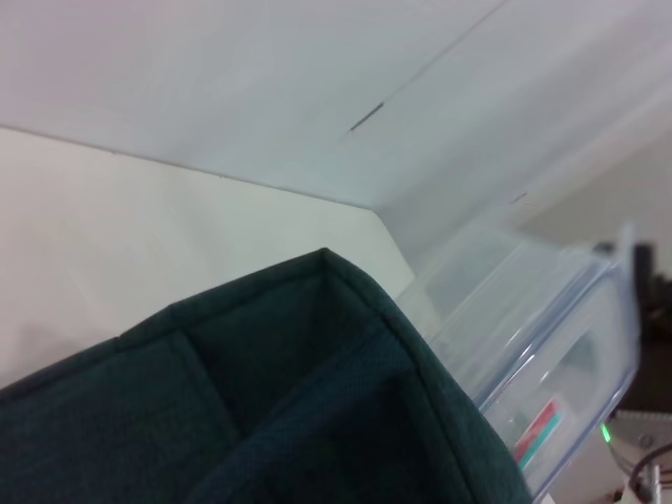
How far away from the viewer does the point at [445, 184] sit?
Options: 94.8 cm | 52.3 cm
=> 94.8 cm
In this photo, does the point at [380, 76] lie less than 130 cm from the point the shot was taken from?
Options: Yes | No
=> Yes
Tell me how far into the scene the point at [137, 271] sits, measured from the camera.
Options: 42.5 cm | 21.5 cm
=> 42.5 cm
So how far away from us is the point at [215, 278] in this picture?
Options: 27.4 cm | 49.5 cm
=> 49.5 cm
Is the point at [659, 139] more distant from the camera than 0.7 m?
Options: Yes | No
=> Yes
